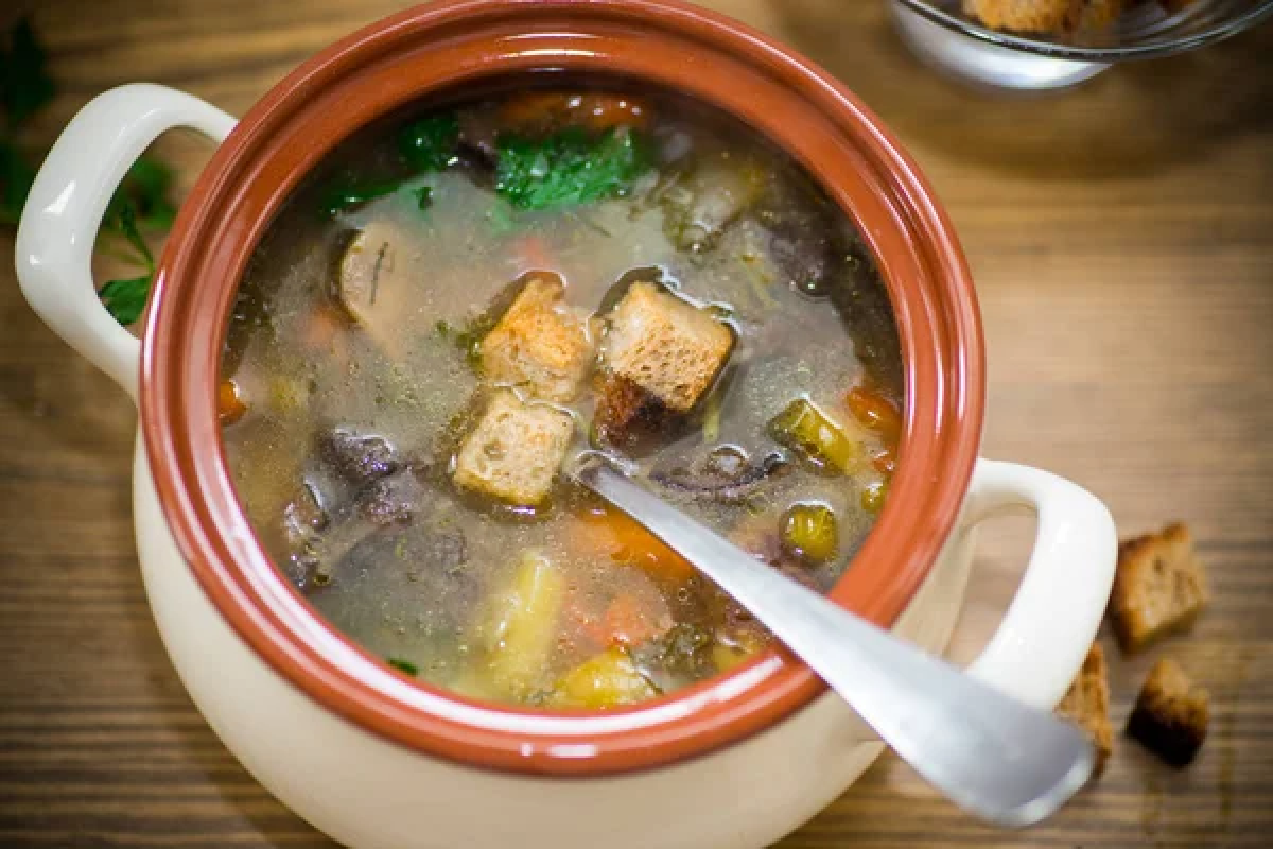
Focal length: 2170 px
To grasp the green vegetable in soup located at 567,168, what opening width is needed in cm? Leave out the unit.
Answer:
1.4
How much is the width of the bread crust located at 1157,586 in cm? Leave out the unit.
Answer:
1.9
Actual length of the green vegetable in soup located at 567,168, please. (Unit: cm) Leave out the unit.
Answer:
2.9
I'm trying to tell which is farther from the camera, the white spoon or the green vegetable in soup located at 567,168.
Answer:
green vegetable in soup
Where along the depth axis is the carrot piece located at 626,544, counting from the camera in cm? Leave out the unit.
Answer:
38.7
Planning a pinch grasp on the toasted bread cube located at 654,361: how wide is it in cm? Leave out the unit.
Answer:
2.1
